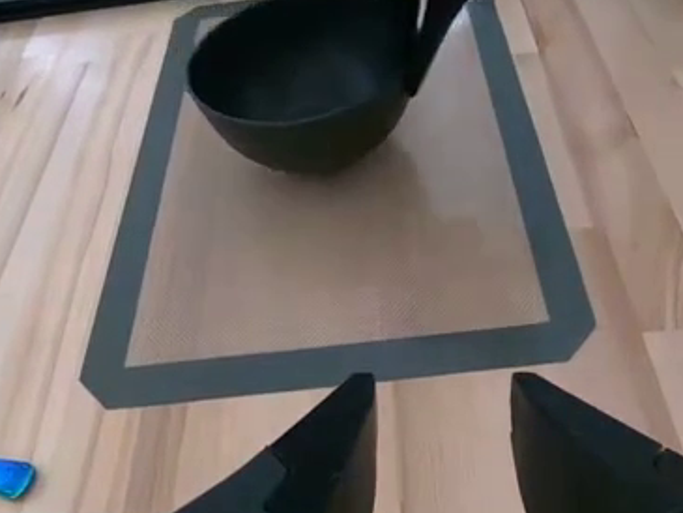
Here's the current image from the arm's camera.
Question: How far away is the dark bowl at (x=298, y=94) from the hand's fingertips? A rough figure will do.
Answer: ~15 inches

